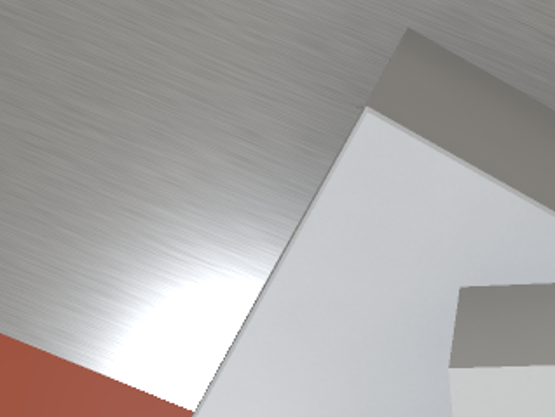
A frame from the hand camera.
Query: From where this photo was taken, how far away is the box located at (370, 332)? Tell me briefly.
Result: The box located at (370, 332) sits about 243 mm away.
Query: The spot at pixel (68, 283) — depth? Tell me briefly.
Result: I'd say 356 mm.
Query: How far would I have to move to get from the spot at pixel (332, 21) to the spot at pixel (500, 67) in a straight line? Tell me briefly.
Result: Approximately 48 mm.
Query: Estimate the camera's range to the spot at pixel (84, 157). Tell me briefly.
Result: Roughly 340 mm.
Query: Could you estimate how far the spot at pixel (332, 21) is from the camera? Tell me briefly.
Result: 309 mm or so.
Query: Hey, which is nearer the camera, the spot at pixel (500, 67) or the spot at pixel (107, 363)? Tell me briefly.
Result: Should be the spot at pixel (500, 67).
Query: What distance is the spot at pixel (13, 170) from the camera at? Tell me briefly.
Result: Approximately 346 mm.
Query: Estimate the true distance between the box located at (370, 332) and the spot at pixel (68, 283). Tell me briefly.
Result: About 141 mm, straight-line.
